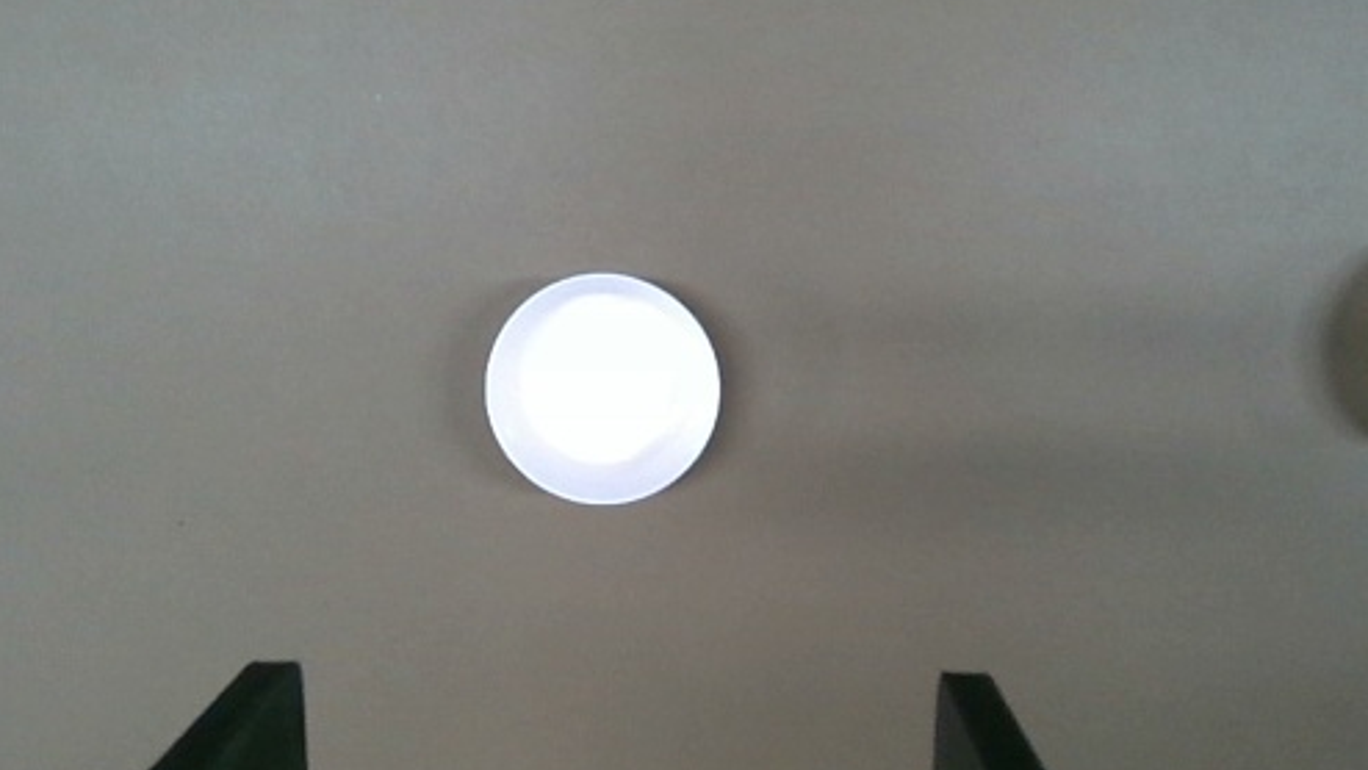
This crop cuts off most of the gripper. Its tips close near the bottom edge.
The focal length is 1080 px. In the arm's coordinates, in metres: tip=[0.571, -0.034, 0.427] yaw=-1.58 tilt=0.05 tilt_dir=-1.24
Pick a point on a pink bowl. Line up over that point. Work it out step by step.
Pink bowl: pixel (602, 389)
Spot straight below the gripper: (635, 388)
Gap right in the picture ≈ -0.019 m
Gap up in the picture ≈ -0.001 m
Picture right, in the arm's axes = (cos(yaw), sin(yaw)) = (cos(-1.58), sin(-1.58)) = (-0.009, -1.000)
Picture up, in the arm's axes = (-sin(yaw), cos(yaw)) = (1.000, -0.009)
Move = gap right × picture right + gap up × picture up = -0.019 × (-0.009, -1.000) + (-0.001) × (1.000, -0.009) = (-0.001, 0.019) m
New position = tip + move = (0.571, -0.034) + (-0.001, 0.019) = (0.570, -0.015) m
Length of the move = √((-0.001)² + 0.019²) = 0.019 m
Lined up already (within 0.02 m)? 0.019 < 0.02, so yes
